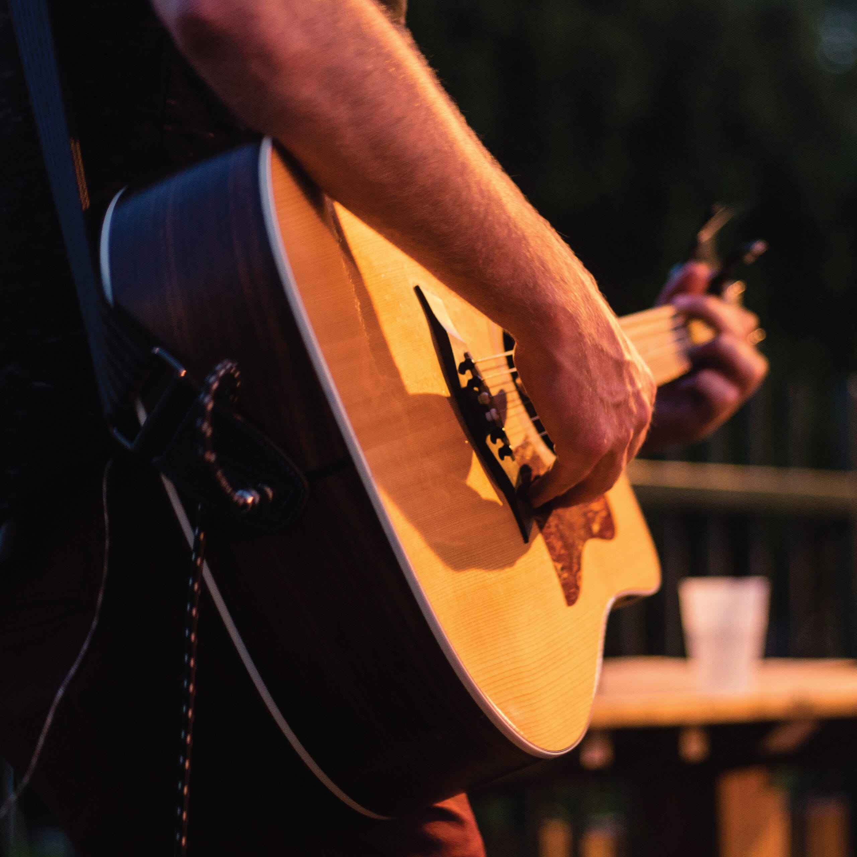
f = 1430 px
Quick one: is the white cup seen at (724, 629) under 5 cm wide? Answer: Nope
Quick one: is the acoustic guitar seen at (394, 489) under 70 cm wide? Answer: Yep
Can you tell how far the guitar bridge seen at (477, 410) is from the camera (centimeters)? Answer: From where the picture was taken, the guitar bridge seen at (477, 410) is about 84.9 cm away.
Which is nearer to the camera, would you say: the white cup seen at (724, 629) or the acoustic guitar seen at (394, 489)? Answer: Between the white cup seen at (724, 629) and the acoustic guitar seen at (394, 489), the one more in the foreground is the acoustic guitar.
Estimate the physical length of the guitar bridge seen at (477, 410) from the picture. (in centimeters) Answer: Tip to tip, the guitar bridge seen at (477, 410) measures about 16.5 cm.
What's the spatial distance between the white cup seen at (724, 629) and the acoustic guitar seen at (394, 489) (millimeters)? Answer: In the real scene, the white cup seen at (724, 629) and the acoustic guitar seen at (394, 489) are separated by 808 mm, point to point.
